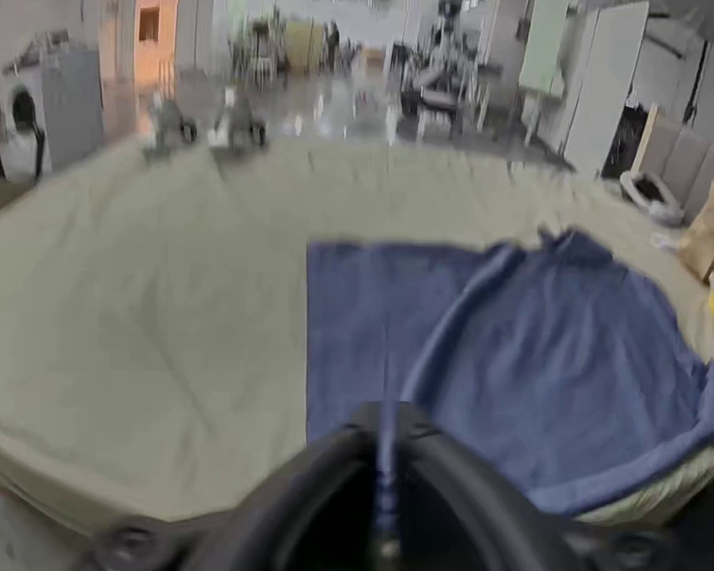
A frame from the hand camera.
Pixel column 623, row 423 is at a depth of 12.2 in.
The distance from the camera to pixel column 487, row 302 comes out to 18.3 in.
The z-distance from the camera to pixel column 238, row 345 is 14.6 in.
From the viewpoint of this photo, pixel column 361, row 311 is 17.1 in away.
Relative to the camera, pixel column 668, row 200 sits at a depth of 33.3 in.
The distance separating pixel column 487, row 302 and pixel column 623, row 423 is roughly 9.5 in.
